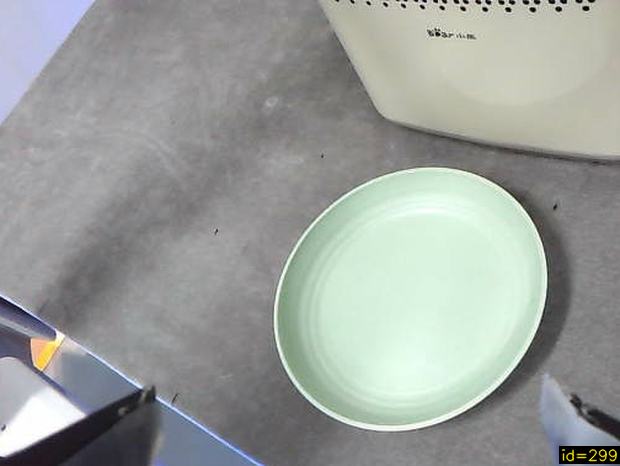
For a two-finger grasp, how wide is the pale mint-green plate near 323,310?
~199 mm
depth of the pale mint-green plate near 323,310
~427 mm
